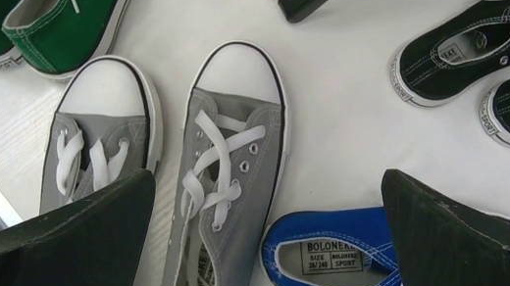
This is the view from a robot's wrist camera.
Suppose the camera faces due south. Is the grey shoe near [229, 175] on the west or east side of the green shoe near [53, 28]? West.
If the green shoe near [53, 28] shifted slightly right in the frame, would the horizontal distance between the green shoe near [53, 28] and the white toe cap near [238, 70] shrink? Yes.
